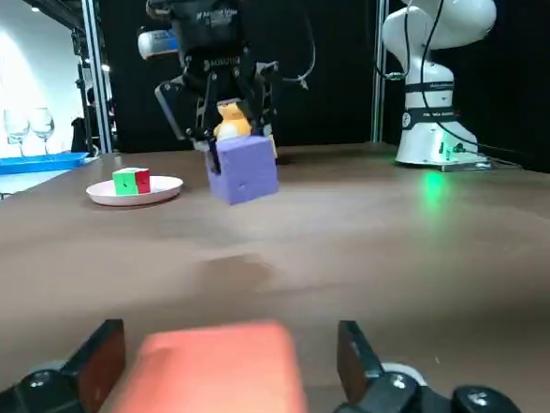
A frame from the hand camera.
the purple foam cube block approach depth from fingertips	19cm
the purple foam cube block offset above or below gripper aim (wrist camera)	6cm up
